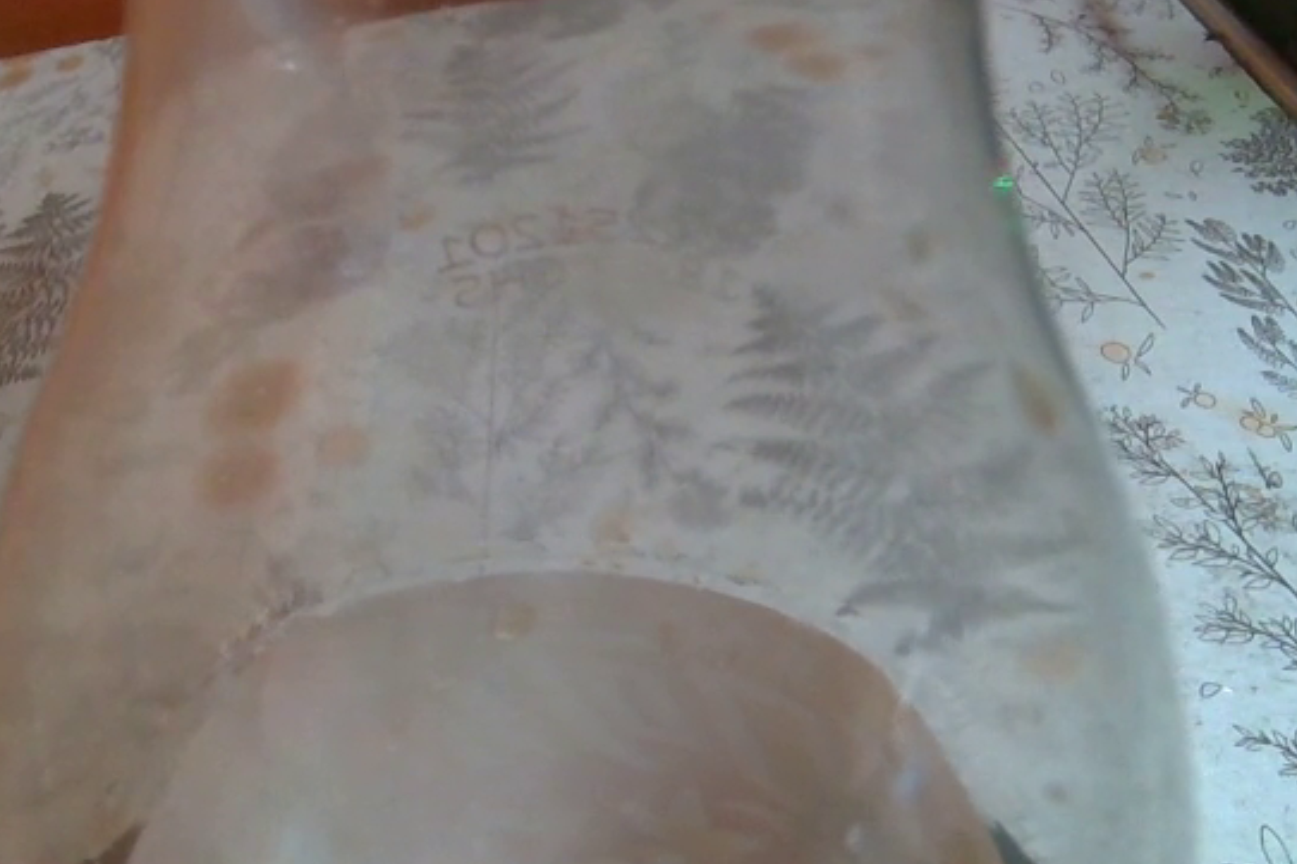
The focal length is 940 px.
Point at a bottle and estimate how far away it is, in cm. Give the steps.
Pixel: (439, 479)
Edge pixels: (15, 469), (1106, 469)
Span in the image = 1106 − 15 = 1091 px
True span ≈ 35.2 cm
Distance = focal length × true span ÷ span in the image = 940 × 35.2 ÷ 1091 = 30.3 cm
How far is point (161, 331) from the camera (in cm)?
34.9
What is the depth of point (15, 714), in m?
0.260
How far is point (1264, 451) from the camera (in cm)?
25.0
